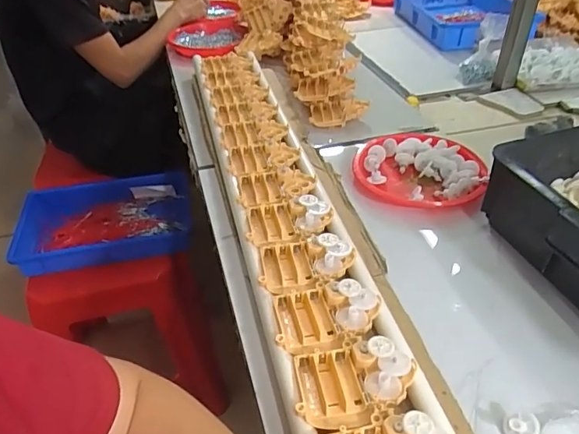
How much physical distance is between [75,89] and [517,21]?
1039 millimetres

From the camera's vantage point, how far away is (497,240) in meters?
0.58

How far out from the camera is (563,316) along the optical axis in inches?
19.17

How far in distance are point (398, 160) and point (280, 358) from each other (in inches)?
15.60

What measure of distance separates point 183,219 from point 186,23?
52.3 centimetres

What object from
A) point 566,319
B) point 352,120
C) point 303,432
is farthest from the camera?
point 352,120

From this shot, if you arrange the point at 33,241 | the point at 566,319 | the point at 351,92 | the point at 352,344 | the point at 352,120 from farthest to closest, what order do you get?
the point at 33,241, the point at 351,92, the point at 352,120, the point at 566,319, the point at 352,344

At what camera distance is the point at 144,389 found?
34.6 cm

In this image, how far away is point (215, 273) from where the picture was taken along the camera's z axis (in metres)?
1.37

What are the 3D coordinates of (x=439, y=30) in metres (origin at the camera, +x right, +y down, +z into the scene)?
(0.341, -0.425, 1.110)

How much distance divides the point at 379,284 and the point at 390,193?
177mm

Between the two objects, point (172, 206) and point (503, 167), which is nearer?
point (503, 167)

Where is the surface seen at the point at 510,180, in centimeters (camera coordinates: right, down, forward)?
(24.5, -4.0, 53.1)

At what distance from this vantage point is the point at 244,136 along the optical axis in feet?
2.40

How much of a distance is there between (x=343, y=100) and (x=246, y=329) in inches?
19.55

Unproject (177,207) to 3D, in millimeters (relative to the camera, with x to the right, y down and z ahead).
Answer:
(-284, -22, 1199)

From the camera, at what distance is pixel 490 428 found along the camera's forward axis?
1.299 ft

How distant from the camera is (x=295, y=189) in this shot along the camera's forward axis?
623mm

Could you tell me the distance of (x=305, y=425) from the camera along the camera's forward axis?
37.1cm

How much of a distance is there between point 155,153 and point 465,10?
941 mm

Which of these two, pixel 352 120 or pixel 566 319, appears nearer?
pixel 566 319

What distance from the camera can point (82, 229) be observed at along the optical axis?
1.10 metres

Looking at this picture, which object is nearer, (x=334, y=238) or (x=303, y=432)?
(x=303, y=432)
